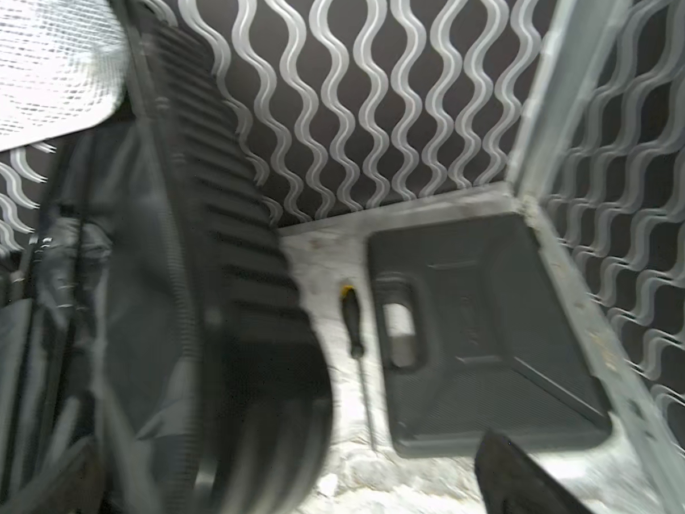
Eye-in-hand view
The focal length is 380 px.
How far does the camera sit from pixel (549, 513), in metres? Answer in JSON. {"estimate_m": 0.077}
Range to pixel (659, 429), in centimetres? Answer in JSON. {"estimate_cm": 44.3}
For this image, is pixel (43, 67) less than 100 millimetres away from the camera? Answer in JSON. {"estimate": false}
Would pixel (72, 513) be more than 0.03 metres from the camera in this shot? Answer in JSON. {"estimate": true}
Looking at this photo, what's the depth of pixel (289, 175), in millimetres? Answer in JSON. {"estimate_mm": 530}
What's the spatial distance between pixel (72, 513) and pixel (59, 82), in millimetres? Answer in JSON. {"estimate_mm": 284}
